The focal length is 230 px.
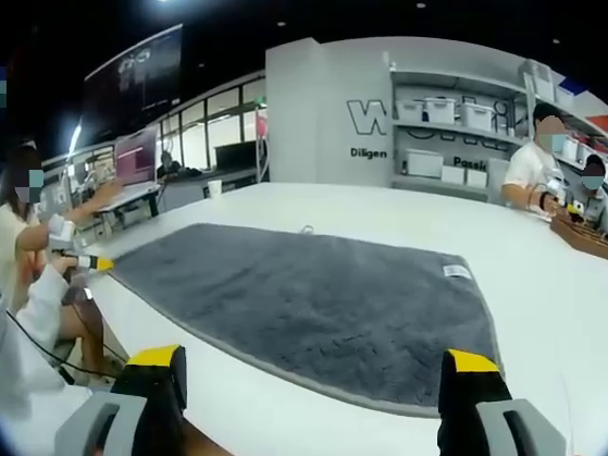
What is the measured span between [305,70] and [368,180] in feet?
5.726

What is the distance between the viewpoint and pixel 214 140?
4.447 m

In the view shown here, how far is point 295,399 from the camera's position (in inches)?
6.28

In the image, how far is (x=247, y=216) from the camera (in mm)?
724

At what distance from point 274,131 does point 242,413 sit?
3290mm

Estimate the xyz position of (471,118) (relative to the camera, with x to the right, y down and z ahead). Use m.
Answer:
(1.535, -1.064, 1.536)

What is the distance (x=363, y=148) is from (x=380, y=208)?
2252 millimetres

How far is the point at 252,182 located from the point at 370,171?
1.656 m

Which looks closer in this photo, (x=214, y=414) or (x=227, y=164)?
(x=214, y=414)

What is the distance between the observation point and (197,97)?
4.074m

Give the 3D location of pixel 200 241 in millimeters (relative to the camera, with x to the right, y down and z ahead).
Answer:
(-248, 28, 514)

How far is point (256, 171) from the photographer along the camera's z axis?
10.586 ft

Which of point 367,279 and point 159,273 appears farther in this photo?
point 159,273

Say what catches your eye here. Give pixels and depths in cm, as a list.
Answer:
- grey towel [305,303]: 28.6 cm
- small white label [456,271]: 32.9 cm

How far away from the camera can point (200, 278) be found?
1.164 feet

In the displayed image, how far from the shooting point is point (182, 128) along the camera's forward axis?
475.7cm

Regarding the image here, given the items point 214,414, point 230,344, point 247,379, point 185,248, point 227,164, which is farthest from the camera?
point 227,164

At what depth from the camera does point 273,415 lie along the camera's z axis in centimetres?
14.4
